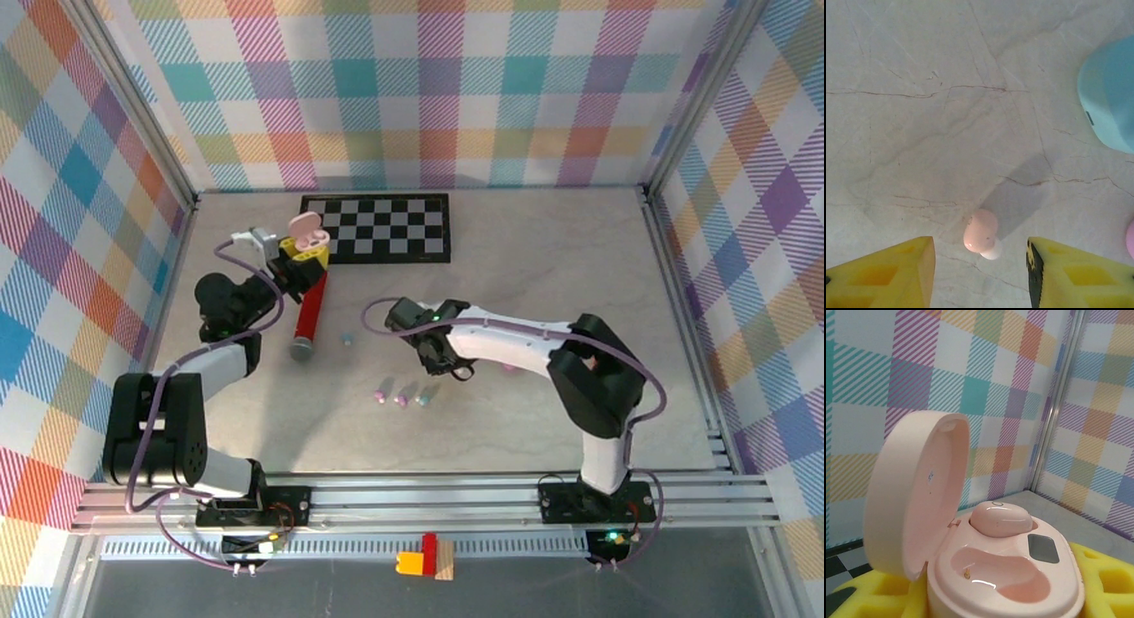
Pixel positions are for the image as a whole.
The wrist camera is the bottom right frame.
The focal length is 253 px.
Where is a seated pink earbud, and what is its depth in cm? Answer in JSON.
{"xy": [999, 518], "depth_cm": 8.2}
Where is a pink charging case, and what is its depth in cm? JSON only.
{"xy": [1013, 592], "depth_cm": 6.0}
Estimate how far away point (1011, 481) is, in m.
0.890
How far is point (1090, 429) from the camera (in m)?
0.859
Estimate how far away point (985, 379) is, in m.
0.628
